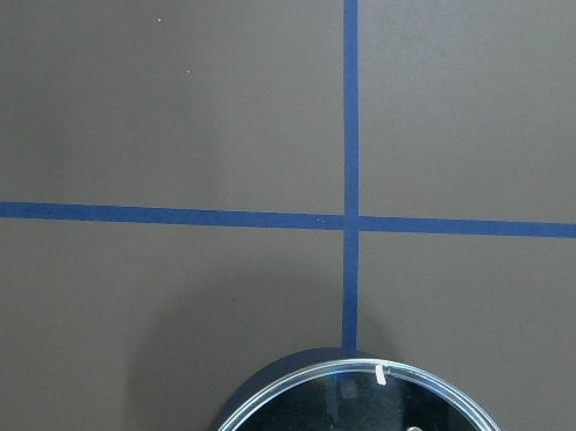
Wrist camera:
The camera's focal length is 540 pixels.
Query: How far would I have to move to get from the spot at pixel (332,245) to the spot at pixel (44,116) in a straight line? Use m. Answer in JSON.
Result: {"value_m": 0.203}
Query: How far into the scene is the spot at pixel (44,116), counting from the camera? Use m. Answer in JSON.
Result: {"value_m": 0.351}
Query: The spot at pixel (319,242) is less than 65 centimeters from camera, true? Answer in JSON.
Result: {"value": true}
